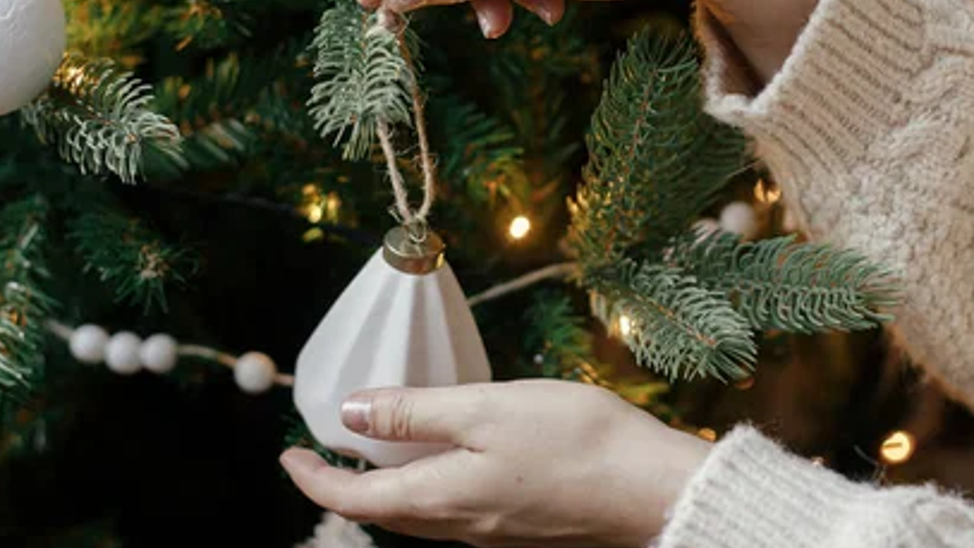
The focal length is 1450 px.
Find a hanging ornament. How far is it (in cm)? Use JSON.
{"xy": [388, 343], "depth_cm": 54.4}
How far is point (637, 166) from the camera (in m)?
0.555
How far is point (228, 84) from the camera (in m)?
0.622
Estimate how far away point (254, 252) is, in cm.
73.9
